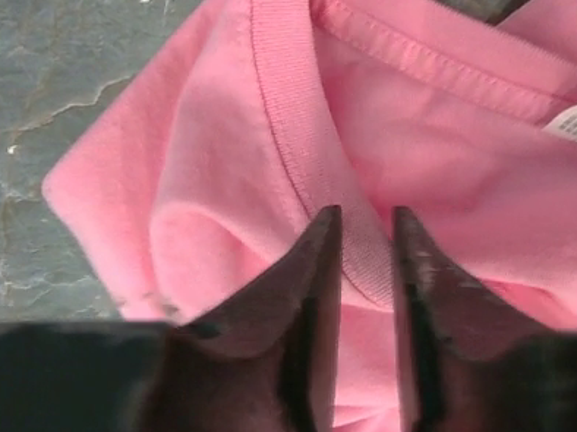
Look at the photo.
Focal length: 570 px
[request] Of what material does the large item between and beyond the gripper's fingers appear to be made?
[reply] It appears to be made of soft knitted fabric.
[request] How far forward, along the gripper's axis, is the ribbed collar near x=292, y=88 from the tips of the jaws?
[reply] 2.6 centimetres
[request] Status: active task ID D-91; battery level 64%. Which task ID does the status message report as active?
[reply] D-91
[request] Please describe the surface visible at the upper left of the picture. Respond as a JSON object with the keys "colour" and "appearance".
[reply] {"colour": "grey", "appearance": "stone-like"}
[request] Which direction and how far sideways to align the fingertips with the ribbed collar near x=292, y=88?
[reply] left by 1.9 centimetres
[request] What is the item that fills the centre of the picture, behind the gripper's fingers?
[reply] A pink shirt
